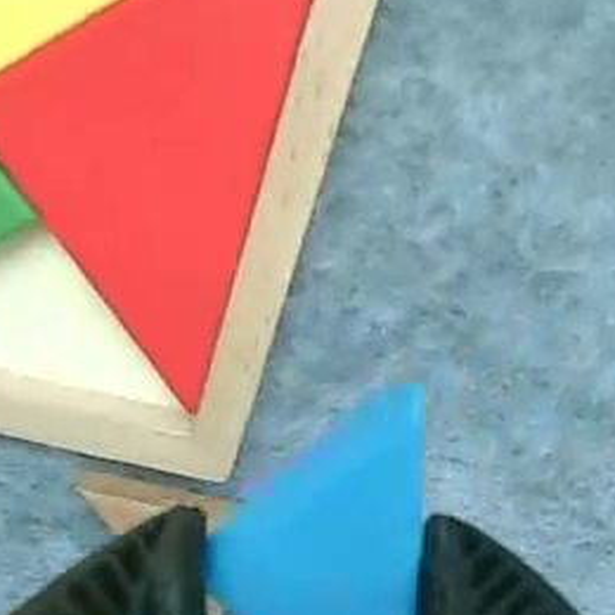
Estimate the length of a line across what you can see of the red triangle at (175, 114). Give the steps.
True size ~ 4.1 cm
Endpoints: (9, 68), (271, 142)
Size in the image = sqrt((271 - 9)**2 + (142 - 68)**2) = 272 px
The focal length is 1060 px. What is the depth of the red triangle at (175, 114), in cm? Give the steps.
Distance = focal length * true size / size in the image = 1060 * 4.1 / 272 = 16.0 cm
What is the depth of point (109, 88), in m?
0.162
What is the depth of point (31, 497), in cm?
21.5
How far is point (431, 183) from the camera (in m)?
0.180
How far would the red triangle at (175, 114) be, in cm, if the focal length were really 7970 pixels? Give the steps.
Distance = focal length * true size / size in the image = 7970 * 4.1 / 272 = 120.1 cm
